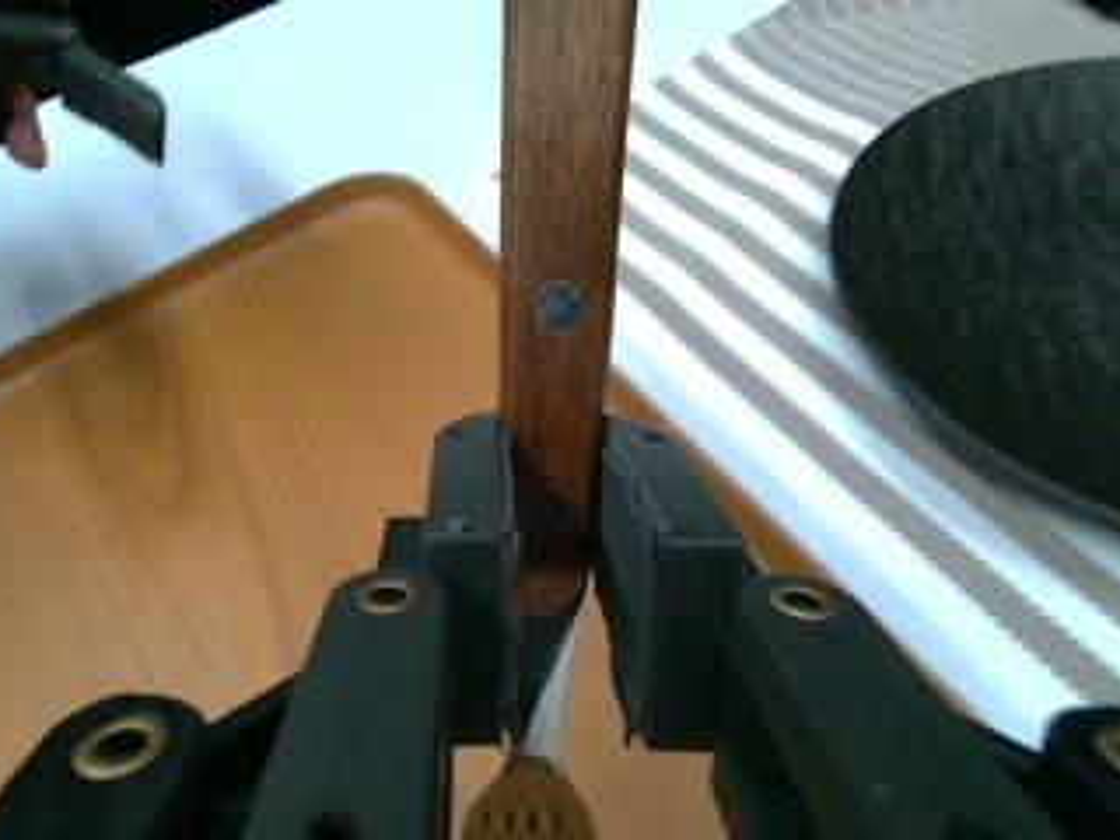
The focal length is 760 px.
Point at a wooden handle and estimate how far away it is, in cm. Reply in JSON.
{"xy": [544, 397], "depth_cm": 8.9}
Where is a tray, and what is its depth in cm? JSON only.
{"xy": [82, 533], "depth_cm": 25.6}
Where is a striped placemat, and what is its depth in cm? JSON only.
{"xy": [1055, 614], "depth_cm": 19.5}
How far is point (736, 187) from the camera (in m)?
0.306
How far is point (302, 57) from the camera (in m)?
0.424
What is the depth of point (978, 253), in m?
0.255
